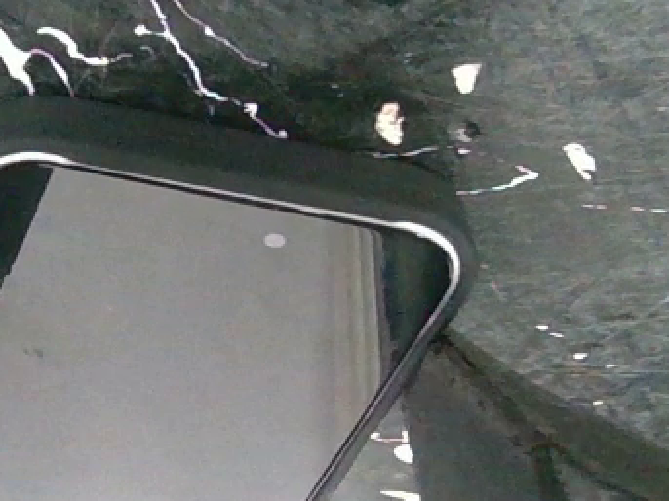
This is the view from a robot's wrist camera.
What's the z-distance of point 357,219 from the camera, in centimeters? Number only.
11.3
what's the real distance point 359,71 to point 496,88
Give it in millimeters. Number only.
18
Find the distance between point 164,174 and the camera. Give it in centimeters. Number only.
10.5
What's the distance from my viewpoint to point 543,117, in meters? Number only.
0.120
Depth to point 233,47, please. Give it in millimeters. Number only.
106
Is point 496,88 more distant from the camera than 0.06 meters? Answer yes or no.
Yes.
